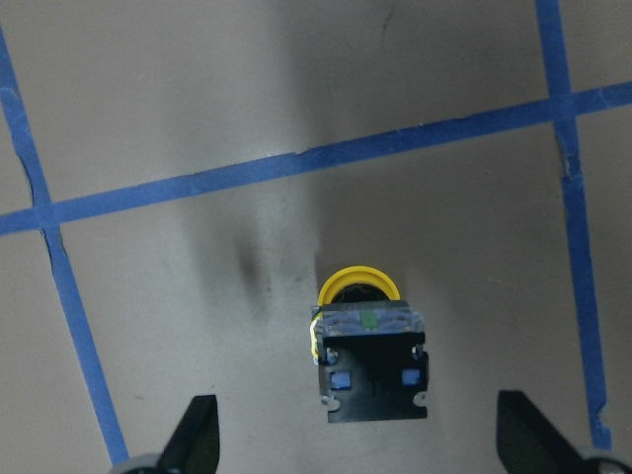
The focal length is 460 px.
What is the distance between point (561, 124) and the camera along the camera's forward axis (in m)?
0.204

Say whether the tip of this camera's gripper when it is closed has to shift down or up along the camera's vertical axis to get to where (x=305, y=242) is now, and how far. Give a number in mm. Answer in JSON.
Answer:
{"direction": "up", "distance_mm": 56}

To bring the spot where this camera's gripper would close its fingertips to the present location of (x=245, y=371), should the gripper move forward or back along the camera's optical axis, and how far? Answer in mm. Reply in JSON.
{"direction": "forward", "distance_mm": 64}

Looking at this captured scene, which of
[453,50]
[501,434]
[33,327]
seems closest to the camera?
[501,434]

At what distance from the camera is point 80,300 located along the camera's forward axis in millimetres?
219

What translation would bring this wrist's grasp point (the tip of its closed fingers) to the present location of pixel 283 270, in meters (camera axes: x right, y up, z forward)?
(-0.029, 0.043, 0.056)

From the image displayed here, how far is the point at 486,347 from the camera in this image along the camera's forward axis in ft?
0.727

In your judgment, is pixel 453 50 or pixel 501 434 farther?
pixel 453 50

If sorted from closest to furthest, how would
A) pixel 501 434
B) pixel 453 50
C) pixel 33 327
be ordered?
1. pixel 501 434
2. pixel 453 50
3. pixel 33 327

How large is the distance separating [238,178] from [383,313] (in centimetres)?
9.4

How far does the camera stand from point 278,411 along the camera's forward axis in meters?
0.228

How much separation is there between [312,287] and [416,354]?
8.2 centimetres

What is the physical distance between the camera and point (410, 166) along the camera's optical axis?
8.18 inches

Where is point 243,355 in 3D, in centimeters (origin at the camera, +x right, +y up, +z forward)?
(-3.7, -5.7, 22.3)

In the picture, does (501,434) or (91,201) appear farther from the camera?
(91,201)

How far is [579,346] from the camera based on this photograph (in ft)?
0.726

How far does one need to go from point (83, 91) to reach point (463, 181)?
0.175 m

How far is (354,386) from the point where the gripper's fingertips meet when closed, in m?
0.019

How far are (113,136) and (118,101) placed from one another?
0.016 meters

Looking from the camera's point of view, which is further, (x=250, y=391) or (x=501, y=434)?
(x=250, y=391)

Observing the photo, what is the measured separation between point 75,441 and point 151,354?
63 millimetres

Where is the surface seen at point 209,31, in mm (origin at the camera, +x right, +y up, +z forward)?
(-47, 90, 199)

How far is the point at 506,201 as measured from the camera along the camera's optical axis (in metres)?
0.210

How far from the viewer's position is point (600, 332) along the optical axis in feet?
0.723

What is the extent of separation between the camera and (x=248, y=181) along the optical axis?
210 mm

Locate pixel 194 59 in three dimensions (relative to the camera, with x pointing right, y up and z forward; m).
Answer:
(-0.055, 0.079, 0.201)

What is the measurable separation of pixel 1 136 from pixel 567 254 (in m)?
0.266
